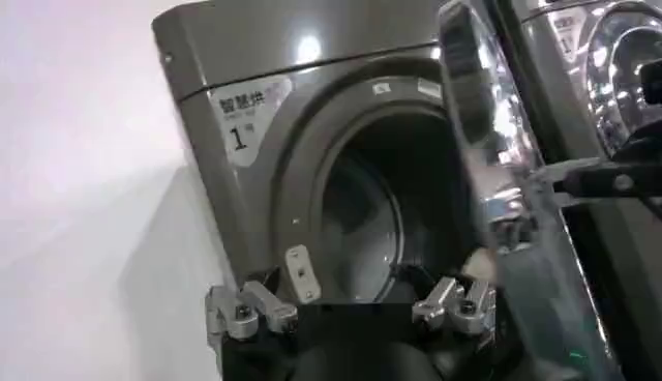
**I wonder if the spot at (x=325, y=286) is further away from the camera than the spot at (x=199, y=342).
a: No
b: Yes**
a

**From the camera's point of view, is the spot at (x=229, y=104) or the spot at (x=159, y=318) farther away?
a: the spot at (x=159, y=318)
b: the spot at (x=229, y=104)**
a

**Could you check which is nearer to the camera, the spot at (x=58, y=153) or the spot at (x=275, y=123)?
a: the spot at (x=275, y=123)
b: the spot at (x=58, y=153)**
a

**Estimate, in the real 3D scene, the distance from the spot at (x=275, y=123) to the spot at (x=325, y=286).
a: 10.0 in
b: 14.6 in**
a

**Need depth of the spot at (x=124, y=272) from the camera.
a: 44.7 in
b: 69.1 in**
a

**If I drew a straight line from the spot at (x=229, y=104) to the spot at (x=124, y=272), how long would it be?
a: 17.2 in
b: 36.6 in
c: 11.8 in
d: 25.1 in**
b

